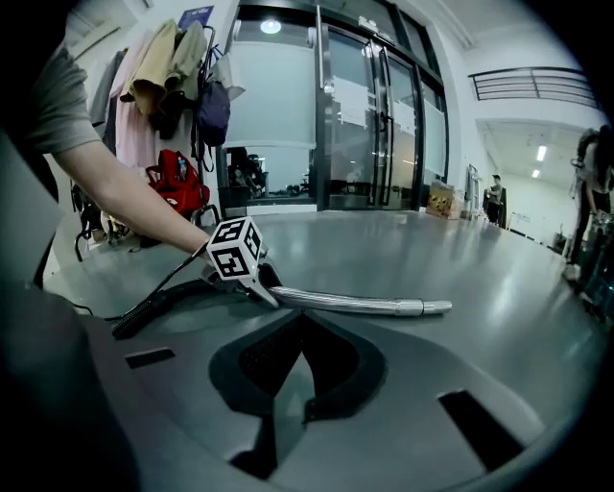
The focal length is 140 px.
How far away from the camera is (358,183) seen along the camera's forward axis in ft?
5.153

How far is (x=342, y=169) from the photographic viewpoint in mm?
1465

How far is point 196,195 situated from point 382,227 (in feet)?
4.040

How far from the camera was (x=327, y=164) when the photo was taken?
1388 mm

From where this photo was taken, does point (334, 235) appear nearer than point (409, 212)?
Yes

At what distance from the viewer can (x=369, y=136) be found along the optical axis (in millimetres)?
1400

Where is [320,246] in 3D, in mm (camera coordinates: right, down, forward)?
(83, 29, 678)

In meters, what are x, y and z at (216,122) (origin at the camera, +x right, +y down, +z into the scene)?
(-0.401, -0.543, 0.502)

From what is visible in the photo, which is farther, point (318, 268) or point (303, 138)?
point (303, 138)

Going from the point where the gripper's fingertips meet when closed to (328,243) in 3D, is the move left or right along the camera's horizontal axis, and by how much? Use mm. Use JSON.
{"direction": "right", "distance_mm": 133}

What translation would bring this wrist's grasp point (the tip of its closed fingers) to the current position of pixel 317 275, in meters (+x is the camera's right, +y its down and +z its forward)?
(0.052, 0.062, 0.361)

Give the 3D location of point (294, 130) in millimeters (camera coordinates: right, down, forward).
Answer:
(-89, -1078, 1229)

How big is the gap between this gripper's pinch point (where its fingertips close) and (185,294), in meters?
0.415

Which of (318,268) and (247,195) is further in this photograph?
(247,195)

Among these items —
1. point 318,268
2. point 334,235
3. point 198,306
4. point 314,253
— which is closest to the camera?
point 198,306

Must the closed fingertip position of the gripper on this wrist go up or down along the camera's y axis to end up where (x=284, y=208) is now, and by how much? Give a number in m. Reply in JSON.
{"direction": "up", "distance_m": 0.363}

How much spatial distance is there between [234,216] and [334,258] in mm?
1022

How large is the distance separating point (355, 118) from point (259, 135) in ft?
3.473

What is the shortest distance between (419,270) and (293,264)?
49.2 centimetres

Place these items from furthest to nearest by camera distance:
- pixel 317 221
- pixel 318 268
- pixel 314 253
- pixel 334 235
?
1. pixel 317 221
2. pixel 334 235
3. pixel 314 253
4. pixel 318 268

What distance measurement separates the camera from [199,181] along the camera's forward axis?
691mm

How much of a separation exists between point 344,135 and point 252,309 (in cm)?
172.7

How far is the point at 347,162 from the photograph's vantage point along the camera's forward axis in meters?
1.453

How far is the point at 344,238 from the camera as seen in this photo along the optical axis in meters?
0.781

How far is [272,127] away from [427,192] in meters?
2.525

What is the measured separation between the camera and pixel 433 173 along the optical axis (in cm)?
196.3

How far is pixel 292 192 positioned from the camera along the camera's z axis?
1.456m
